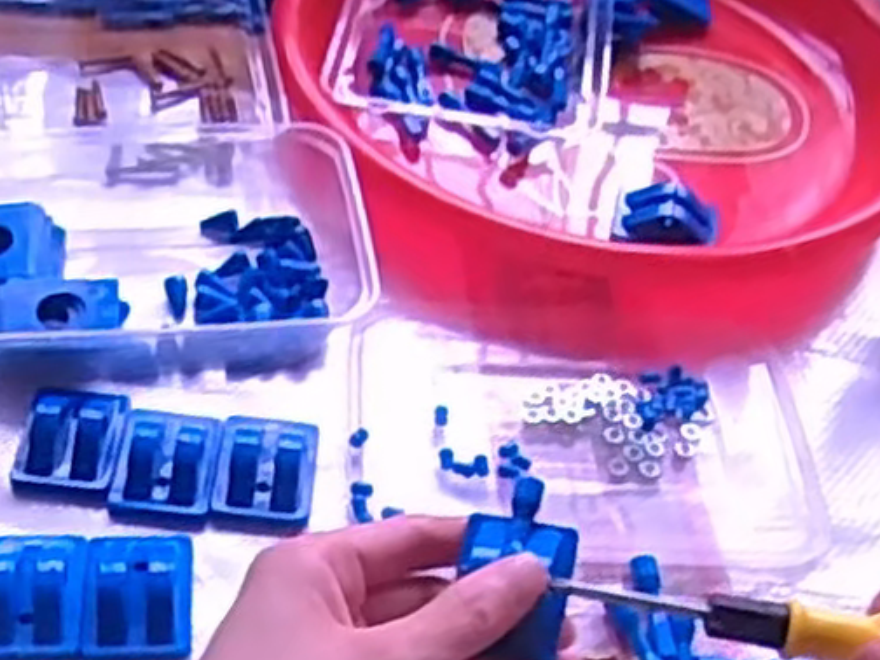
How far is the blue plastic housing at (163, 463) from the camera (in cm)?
42.4
